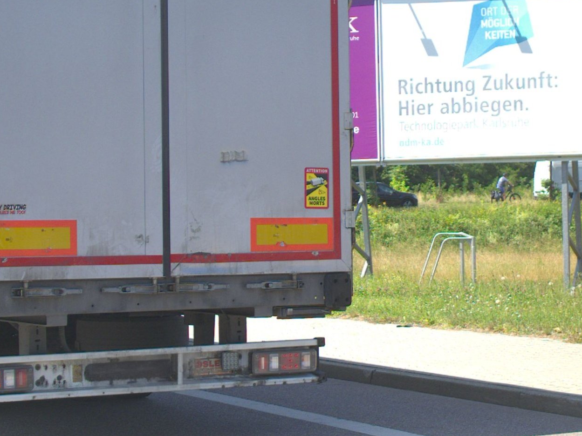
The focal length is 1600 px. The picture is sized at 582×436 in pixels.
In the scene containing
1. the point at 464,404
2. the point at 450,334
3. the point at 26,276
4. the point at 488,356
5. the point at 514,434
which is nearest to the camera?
the point at 26,276

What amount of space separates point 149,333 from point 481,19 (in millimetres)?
25678

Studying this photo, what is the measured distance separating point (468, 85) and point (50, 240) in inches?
1080

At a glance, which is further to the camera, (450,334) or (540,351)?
(450,334)

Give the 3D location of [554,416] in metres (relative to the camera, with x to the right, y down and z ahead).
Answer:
(1.85, 1.38, 11.22)

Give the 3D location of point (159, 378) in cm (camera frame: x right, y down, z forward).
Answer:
(-76, 91, 916)

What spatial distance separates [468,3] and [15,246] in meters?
27.7

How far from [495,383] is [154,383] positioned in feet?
13.2

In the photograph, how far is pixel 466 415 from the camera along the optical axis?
11185mm

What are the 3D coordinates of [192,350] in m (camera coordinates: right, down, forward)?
(-0.64, 0.86, 10.39)

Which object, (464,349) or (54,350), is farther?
(464,349)

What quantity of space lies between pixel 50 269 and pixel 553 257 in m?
54.1

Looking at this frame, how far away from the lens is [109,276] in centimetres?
857

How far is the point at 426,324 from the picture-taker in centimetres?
1709

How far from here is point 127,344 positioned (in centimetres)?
1044

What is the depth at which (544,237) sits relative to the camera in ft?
242

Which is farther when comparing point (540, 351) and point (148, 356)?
point (540, 351)

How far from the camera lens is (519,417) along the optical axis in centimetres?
1114

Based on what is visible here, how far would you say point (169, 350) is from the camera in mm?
10366

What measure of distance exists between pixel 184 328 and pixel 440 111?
25202mm

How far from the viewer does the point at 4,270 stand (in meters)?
8.27

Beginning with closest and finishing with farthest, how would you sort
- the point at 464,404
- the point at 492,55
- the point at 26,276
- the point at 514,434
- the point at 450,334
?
the point at 26,276 → the point at 514,434 → the point at 464,404 → the point at 450,334 → the point at 492,55

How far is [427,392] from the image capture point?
12.6 metres
